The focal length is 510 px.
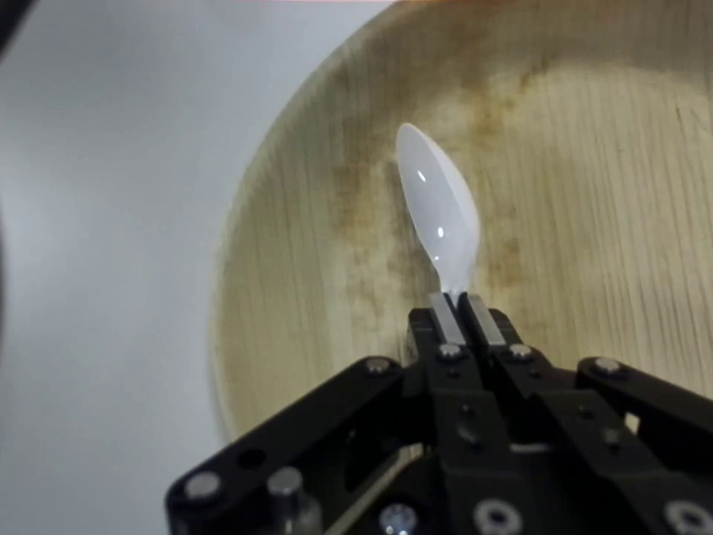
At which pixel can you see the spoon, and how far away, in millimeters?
[440,211], 172 millimeters

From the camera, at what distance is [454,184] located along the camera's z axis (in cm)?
17.1

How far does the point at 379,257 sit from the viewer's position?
0.193 m

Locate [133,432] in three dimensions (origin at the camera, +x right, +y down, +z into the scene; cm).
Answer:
(-9.8, 7.2, 22.4)

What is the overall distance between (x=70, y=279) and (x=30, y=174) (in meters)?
0.046

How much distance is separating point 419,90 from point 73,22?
0.457 ft

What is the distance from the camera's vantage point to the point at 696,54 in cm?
16.2

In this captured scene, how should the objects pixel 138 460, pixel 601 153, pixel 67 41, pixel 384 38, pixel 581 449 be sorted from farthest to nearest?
1. pixel 138 460
2. pixel 67 41
3. pixel 601 153
4. pixel 384 38
5. pixel 581 449

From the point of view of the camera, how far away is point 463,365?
118 mm

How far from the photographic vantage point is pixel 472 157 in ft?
0.595

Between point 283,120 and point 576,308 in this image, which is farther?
point 576,308

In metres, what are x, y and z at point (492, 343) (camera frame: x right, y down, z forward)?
(0.035, 0.020, 0.131)

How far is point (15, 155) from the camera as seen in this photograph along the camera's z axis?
0.210 m

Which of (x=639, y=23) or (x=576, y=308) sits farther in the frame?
(x=576, y=308)

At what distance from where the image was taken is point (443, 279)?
0.172 m

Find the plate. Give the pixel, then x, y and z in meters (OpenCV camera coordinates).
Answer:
(281, 298), at (-0.028, 0.012, 0.192)

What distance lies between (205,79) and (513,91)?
0.115 m

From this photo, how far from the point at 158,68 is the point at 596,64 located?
0.523ft

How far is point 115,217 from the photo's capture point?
8.23 inches
